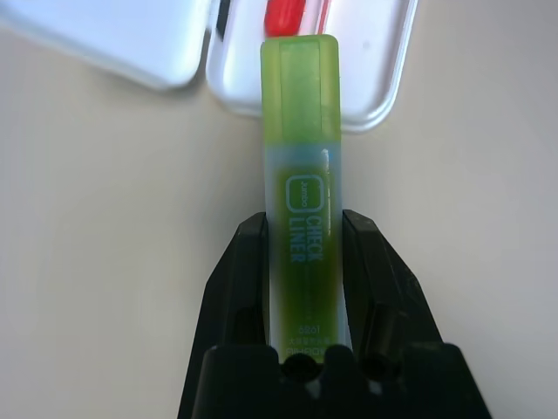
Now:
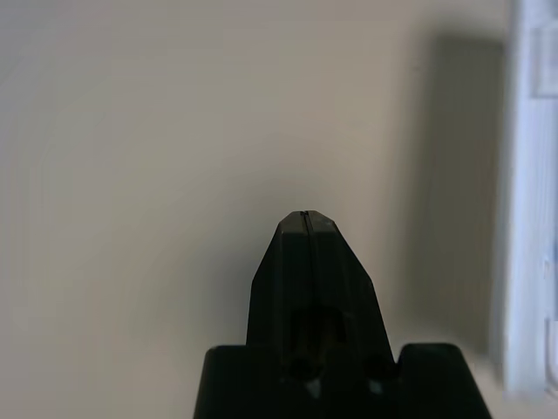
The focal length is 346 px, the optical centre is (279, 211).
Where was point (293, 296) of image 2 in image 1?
on the gripper
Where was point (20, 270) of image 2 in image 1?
out of view
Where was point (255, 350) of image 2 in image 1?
on the gripper
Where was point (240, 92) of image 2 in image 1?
out of view
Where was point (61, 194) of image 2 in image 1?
out of view
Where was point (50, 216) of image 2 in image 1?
out of view
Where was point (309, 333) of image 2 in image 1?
on the gripper
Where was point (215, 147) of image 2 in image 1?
out of view
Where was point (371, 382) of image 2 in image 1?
on the gripper
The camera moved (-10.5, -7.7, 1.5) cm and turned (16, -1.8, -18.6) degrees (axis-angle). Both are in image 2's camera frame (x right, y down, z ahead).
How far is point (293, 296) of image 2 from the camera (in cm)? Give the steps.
In image 1: it moves with the camera, so can't triangulate
Depth by eye: about 7.6 cm
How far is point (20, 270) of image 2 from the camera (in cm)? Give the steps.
In image 1: out of view, so can't triangulate
Depth by eye: about 21.8 cm
